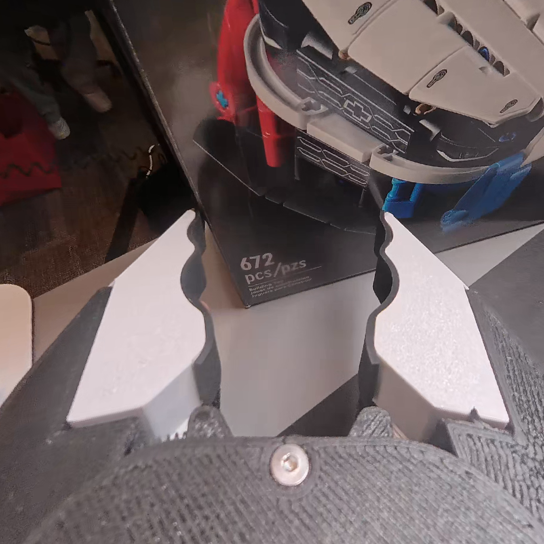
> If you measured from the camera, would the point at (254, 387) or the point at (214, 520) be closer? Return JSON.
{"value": "point at (214, 520)"}
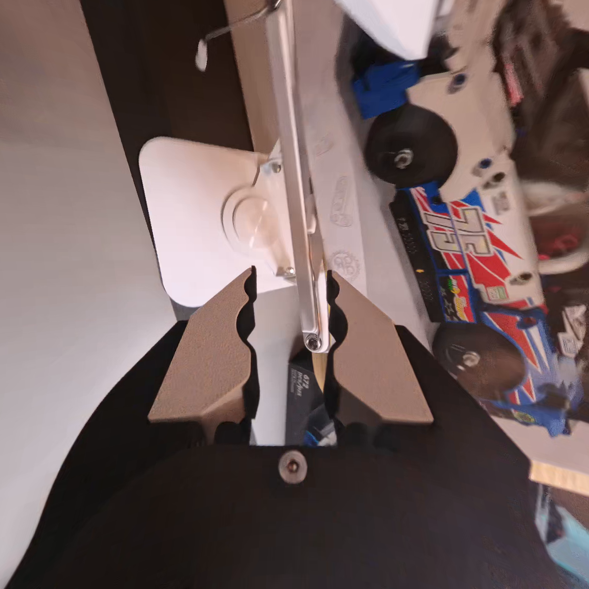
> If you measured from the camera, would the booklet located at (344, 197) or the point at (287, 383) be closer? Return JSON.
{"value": "booklet located at (344, 197)"}
